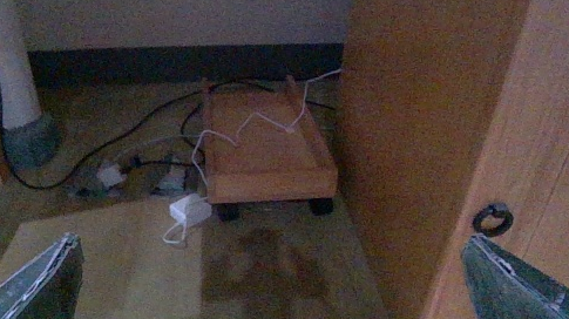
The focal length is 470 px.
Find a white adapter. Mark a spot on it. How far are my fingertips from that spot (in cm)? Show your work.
Where the fingertips would meet: at (267, 252), depth ≈ 10.0 cm
White adapter: at (189, 211), depth ≈ 93.9 cm
Ahead = object depth - fingertip depth = 93.9 - 10.0 = 83.9 cm
Right of the fingertips ≈ -9.0 cm
Down from the fingertips ≈ 10.6 cm
Total distance = sqrt(ahead^2 + right^2 + down^2) = sqrt(83.9^2 + (-9.0)^2 + 10.6^2) = 85.0 cm
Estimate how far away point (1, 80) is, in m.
1.035
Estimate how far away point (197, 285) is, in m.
0.796
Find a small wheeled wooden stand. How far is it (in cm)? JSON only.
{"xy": [298, 154], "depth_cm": 105.6}
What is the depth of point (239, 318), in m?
0.740
